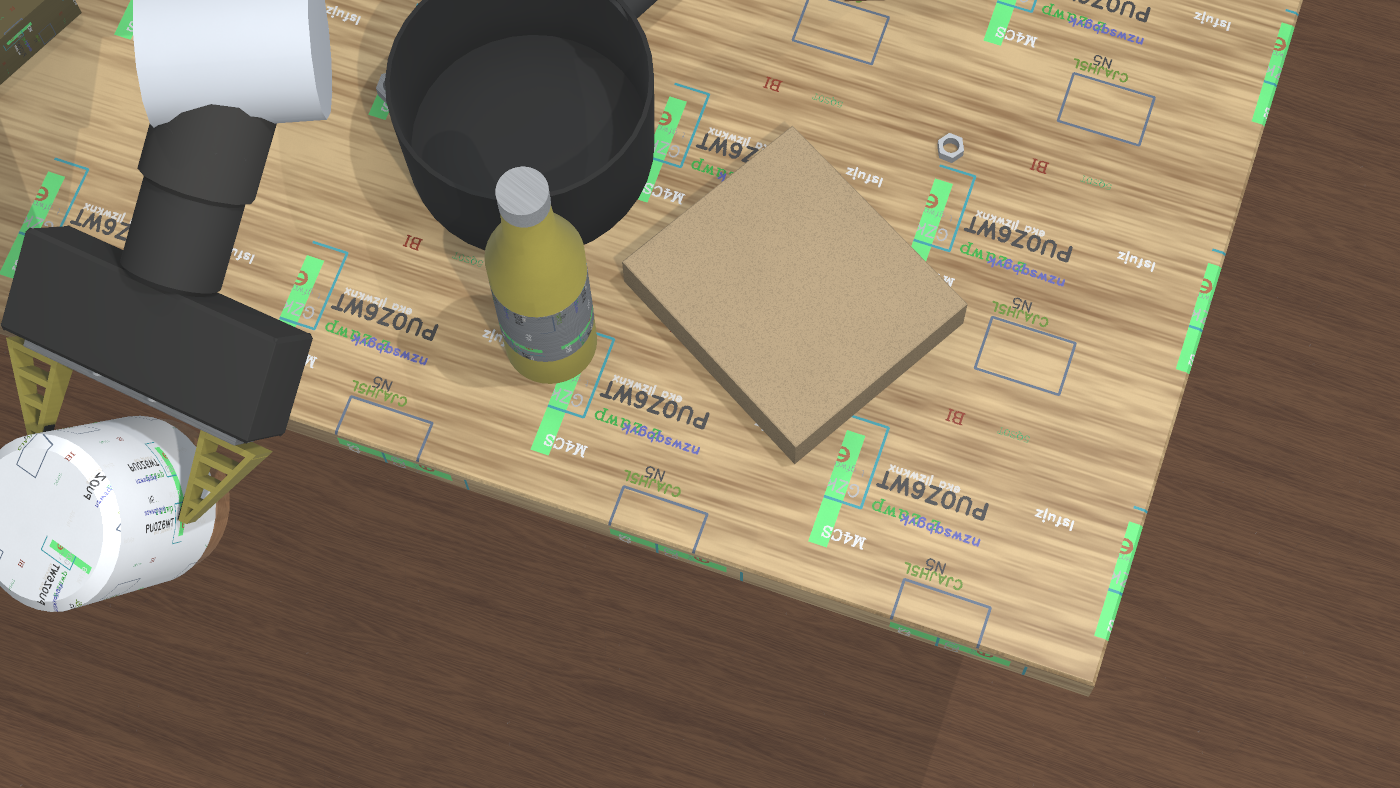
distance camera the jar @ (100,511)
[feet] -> 3.9
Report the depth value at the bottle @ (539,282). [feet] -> 4.9
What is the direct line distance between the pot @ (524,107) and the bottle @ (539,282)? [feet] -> 0.8
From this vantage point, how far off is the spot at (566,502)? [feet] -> 5.2
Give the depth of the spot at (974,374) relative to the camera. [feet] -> 5.3
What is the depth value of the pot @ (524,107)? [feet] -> 5.5
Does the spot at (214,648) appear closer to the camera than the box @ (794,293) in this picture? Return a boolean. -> false
